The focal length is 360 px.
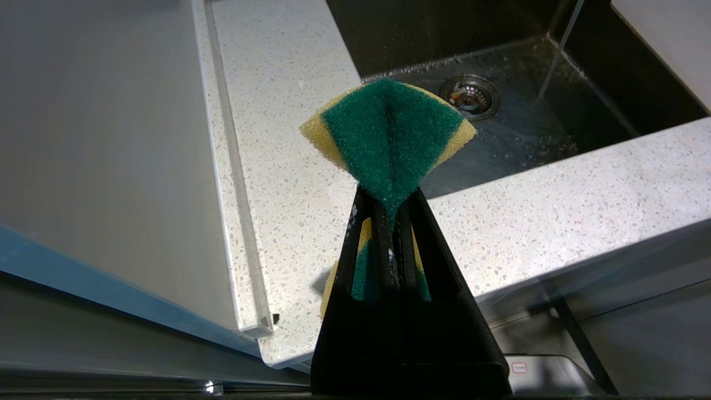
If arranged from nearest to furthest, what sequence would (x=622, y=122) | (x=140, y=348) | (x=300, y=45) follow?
(x=140, y=348)
(x=300, y=45)
(x=622, y=122)

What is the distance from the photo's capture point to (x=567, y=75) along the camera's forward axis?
0.647 m

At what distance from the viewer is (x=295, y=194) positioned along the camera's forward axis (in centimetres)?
35.5

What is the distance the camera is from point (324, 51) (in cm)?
43.7

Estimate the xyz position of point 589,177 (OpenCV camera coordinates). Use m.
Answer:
(0.228, -0.027, 0.352)

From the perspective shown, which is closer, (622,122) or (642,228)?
(642,228)

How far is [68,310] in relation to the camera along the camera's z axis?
0.477 ft

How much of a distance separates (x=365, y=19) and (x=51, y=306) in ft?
1.836

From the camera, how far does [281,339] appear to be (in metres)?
0.292

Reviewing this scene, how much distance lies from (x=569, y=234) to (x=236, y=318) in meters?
0.291

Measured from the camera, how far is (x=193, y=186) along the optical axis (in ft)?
0.840

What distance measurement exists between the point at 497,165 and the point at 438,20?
0.265 metres

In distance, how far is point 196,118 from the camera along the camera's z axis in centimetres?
31.6

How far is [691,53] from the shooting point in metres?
0.450

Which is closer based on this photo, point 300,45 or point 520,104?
point 300,45

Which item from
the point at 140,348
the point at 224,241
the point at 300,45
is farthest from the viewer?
the point at 300,45

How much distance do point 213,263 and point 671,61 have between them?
0.593 metres

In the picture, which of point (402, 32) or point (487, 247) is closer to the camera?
point (487, 247)

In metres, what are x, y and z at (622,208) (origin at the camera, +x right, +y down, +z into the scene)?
(0.250, 0.003, 0.337)

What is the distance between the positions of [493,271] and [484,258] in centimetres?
1.4

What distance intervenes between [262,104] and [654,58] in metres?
0.521

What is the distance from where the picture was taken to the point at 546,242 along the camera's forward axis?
1.061 feet

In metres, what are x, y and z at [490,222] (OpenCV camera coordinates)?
(0.125, 0.016, 0.334)
